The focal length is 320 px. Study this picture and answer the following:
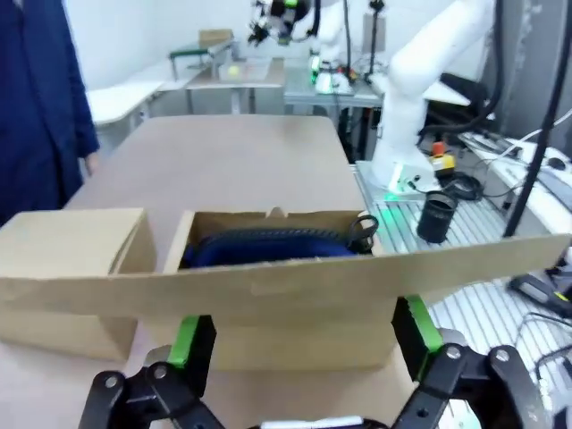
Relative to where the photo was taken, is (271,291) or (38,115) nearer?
(271,291)

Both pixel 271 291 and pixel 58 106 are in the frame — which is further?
pixel 58 106

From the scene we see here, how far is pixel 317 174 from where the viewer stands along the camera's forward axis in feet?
2.147

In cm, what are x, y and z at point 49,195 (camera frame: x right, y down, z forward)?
(-48.5, -5.0, 54.0)

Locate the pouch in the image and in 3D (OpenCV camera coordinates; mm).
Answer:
(268,246), at (-19, 30, 362)

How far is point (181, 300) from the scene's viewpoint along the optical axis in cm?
11.3

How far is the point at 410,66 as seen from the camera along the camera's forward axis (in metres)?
0.643

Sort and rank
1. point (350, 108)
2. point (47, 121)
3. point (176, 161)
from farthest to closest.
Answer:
point (350, 108)
point (176, 161)
point (47, 121)

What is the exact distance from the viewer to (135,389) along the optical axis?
84 mm

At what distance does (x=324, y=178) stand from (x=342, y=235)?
0.284 meters

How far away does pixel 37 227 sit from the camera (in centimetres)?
35.2

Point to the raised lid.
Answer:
[268,286]

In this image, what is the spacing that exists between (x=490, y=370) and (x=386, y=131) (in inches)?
32.12

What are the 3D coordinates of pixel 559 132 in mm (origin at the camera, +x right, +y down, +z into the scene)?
(1916, -606, 1612)

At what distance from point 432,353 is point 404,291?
3.1 centimetres

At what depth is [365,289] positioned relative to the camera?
0.117 m

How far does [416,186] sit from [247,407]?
0.757 m

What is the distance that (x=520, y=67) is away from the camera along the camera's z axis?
2.066 meters

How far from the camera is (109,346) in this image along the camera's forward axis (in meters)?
0.295
